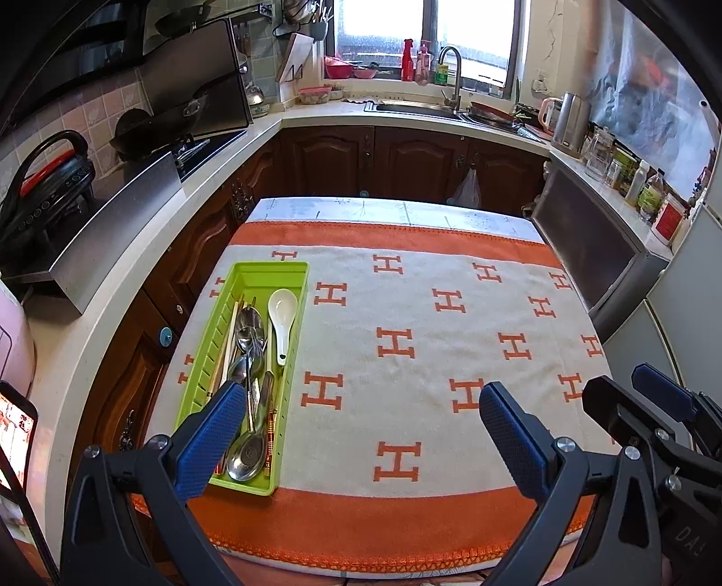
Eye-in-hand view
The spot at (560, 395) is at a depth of 295 millimeters.
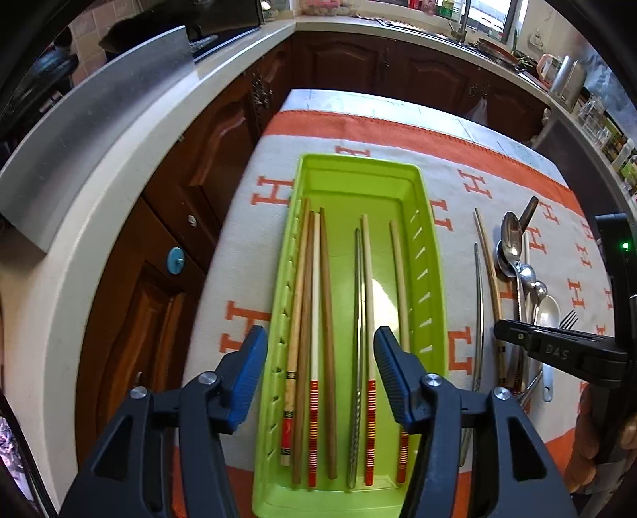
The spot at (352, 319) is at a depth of 195 millimeters.
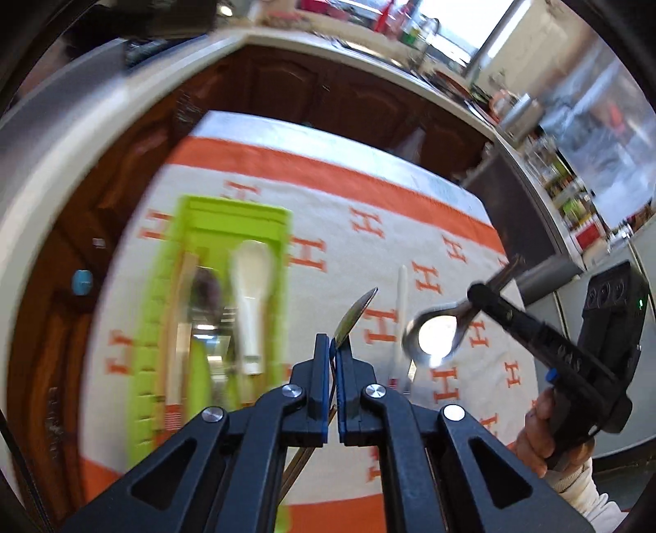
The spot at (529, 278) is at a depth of 644 millimeters.
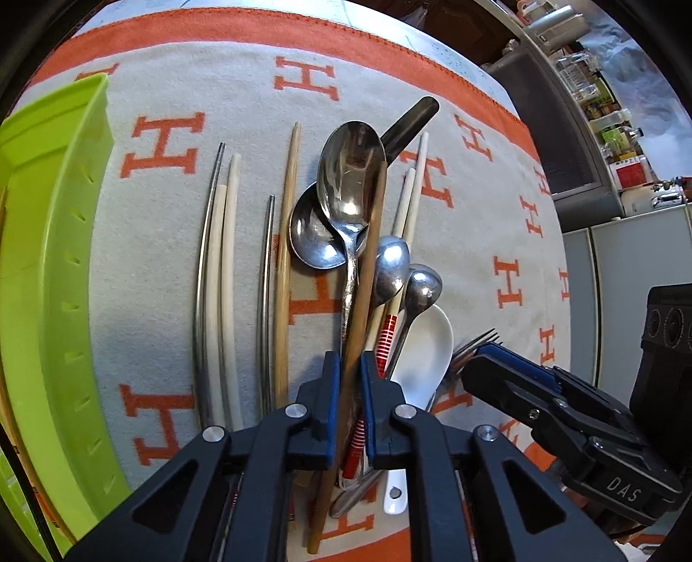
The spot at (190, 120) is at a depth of 110 millimeters.
